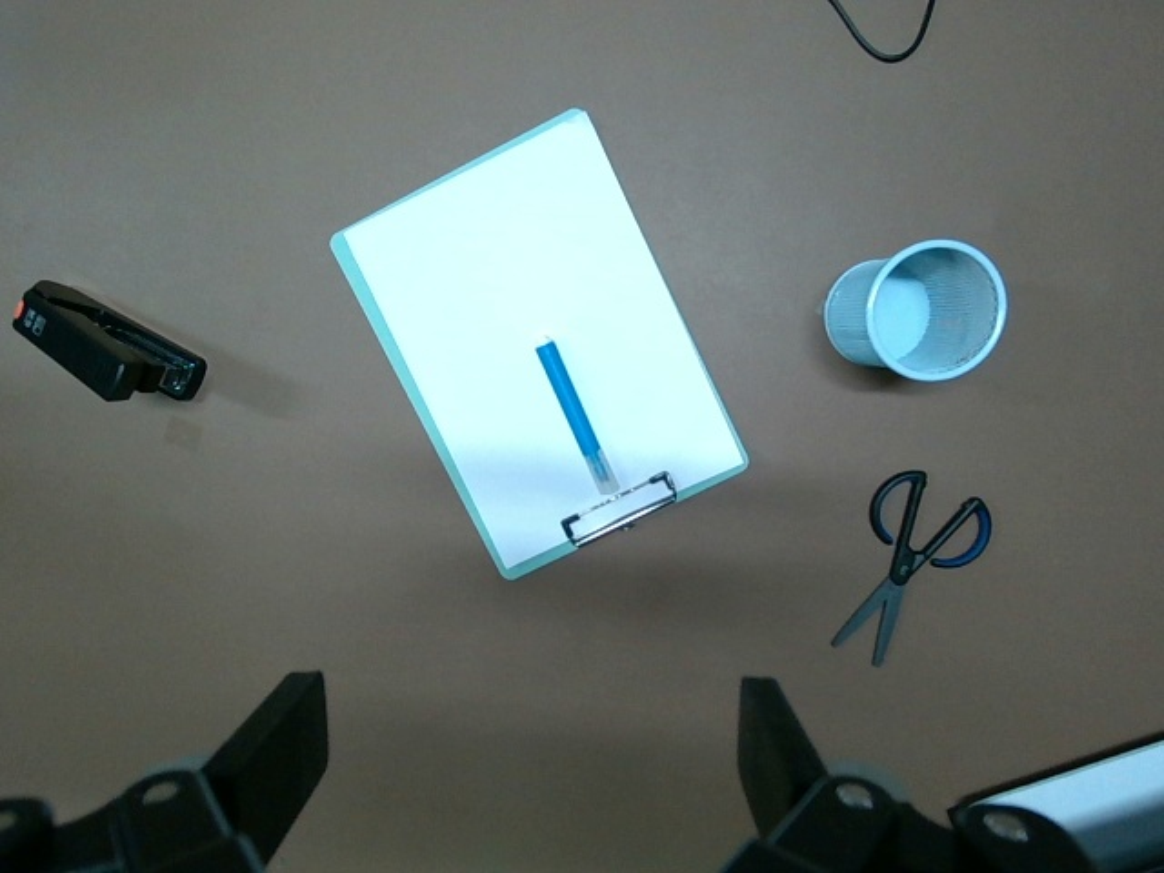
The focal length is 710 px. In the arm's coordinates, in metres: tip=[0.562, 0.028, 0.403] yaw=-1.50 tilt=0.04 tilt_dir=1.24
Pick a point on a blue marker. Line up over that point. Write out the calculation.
Blue marker: pixel (604, 477)
Where the gripper would land: (587, 464)
Gap right in the image ≈ 0.013 m
Gap up in the image ≈ -0.010 m
Image right, in the arm's axes = (cos(yaw), sin(yaw)) = (cos(-1.50), sin(-1.50)) = (0.071, -0.997)
Image up, in the arm's axes = (-sin(yaw), cos(yaw)) = (0.997, 0.071)
Move = gap right × image right + gap up × image up = 0.013 × (0.071, -0.997) + (-0.010) × (0.997, 0.071) = (-0.009, -0.014) m
New position = tip + move = (0.562, 0.028) + (-0.009, -0.014) = (0.553, 0.014) m
Length of the move = √((-0.009)² + (-0.014)²) = 0.017 m
Lined up before the move (within 0.02 m)? 0.017 < 0.02, so yes
